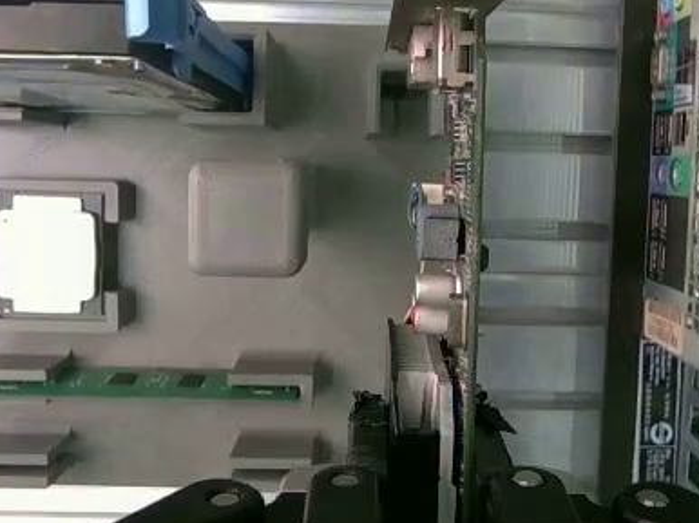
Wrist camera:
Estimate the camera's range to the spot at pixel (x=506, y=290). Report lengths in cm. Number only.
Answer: 33
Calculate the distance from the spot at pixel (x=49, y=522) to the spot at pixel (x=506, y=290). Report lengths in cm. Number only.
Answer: 24
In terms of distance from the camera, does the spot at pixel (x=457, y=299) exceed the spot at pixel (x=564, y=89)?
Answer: no
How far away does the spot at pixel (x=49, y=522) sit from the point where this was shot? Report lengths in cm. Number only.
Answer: 35
